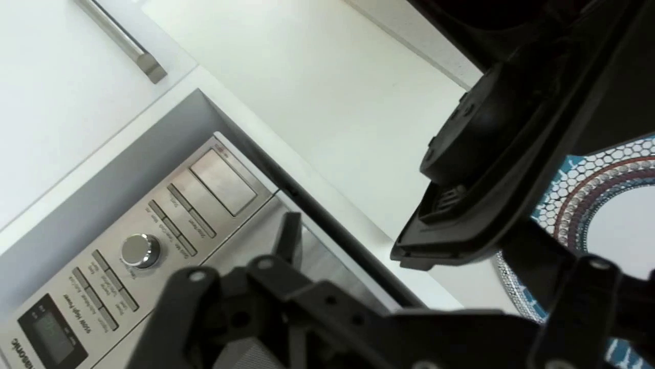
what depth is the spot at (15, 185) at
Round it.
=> 34 centimeters.
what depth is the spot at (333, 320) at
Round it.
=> 8 centimeters.
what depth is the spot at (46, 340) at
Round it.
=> 31 centimeters.
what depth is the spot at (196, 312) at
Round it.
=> 9 centimeters.
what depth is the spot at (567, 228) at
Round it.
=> 58 centimeters.
